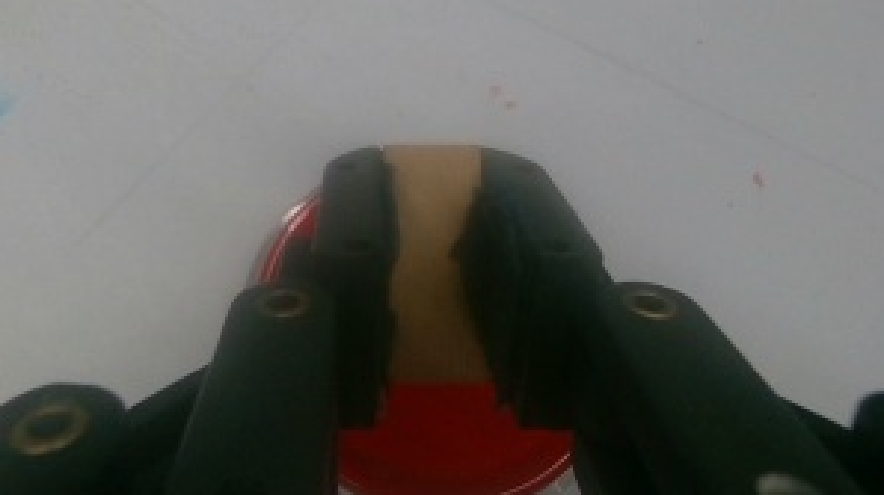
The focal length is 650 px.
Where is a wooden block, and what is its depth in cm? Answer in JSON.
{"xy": [434, 173], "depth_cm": 9.6}
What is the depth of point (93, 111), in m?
0.17
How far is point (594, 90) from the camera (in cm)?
18.8
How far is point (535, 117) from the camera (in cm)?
18.1
